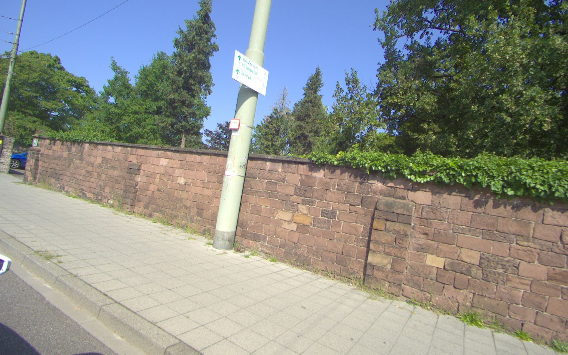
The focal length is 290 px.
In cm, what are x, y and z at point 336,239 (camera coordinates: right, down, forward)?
(87, 89, 499)

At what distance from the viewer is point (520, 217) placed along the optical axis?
379 centimetres

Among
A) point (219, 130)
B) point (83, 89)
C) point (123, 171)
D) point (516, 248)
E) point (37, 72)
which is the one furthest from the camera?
point (219, 130)

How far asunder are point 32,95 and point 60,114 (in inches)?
166

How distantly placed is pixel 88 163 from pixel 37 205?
257 centimetres

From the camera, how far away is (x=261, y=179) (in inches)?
239

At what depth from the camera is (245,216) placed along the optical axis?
616 cm

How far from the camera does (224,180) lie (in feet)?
21.5

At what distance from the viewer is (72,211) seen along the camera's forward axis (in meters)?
7.65

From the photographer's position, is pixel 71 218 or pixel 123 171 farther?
pixel 123 171

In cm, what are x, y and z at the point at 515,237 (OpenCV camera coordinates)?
(299, 65, 380)

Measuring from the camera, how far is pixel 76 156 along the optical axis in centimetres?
1062

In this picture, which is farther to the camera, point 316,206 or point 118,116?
point 118,116

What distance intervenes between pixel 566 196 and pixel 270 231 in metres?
4.37

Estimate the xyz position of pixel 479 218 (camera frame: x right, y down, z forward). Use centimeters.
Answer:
(268, 44, 402)

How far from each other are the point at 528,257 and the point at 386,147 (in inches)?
1208

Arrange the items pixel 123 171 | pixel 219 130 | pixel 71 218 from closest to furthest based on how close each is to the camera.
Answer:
1. pixel 71 218
2. pixel 123 171
3. pixel 219 130

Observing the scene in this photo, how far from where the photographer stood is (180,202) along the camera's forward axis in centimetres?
734

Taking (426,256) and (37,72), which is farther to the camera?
(37,72)

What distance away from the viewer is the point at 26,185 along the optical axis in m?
12.2

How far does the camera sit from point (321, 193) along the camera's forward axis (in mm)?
5299

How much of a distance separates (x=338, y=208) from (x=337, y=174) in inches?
22.6

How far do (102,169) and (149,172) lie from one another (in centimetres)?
256
